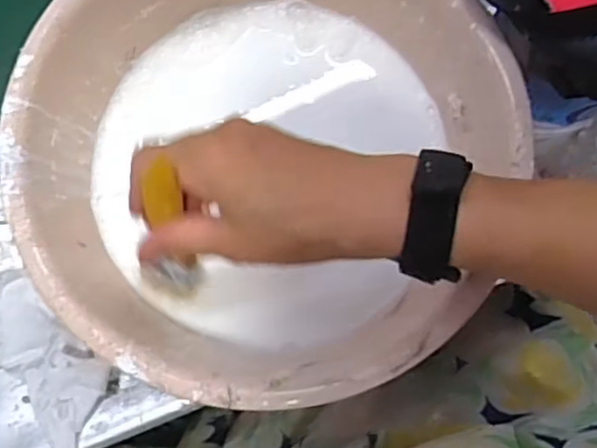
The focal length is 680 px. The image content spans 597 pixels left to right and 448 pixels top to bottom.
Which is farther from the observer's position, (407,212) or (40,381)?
(40,381)

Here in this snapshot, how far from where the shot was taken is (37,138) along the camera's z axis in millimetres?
413

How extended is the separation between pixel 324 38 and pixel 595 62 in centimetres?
20.8

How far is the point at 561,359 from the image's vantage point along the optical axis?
0.54 metres

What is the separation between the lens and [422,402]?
555 mm

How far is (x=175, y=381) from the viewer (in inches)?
14.63

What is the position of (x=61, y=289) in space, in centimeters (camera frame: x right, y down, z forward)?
(-13.2, 3.5, 38.1)

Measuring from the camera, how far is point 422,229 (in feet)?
1.01

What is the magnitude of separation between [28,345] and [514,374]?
357mm

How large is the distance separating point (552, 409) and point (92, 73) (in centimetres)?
40.7

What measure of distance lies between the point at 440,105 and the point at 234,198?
0.22 meters

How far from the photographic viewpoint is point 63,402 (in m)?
0.48

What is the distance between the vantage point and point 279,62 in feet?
1.64

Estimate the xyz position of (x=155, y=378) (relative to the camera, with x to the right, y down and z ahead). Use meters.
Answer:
(-0.077, 0.082, 0.372)

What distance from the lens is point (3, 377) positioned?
497 millimetres

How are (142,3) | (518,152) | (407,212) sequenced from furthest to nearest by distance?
1. (142,3)
2. (518,152)
3. (407,212)

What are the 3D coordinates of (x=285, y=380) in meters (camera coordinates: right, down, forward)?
(-0.007, 0.084, 0.378)

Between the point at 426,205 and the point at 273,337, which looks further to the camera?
the point at 273,337

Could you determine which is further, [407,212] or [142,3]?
[142,3]

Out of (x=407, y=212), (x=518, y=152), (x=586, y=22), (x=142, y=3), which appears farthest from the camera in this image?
(x=142, y=3)

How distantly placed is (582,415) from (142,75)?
406 mm

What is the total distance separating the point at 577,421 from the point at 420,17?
1.011ft

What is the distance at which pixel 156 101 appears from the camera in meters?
0.50
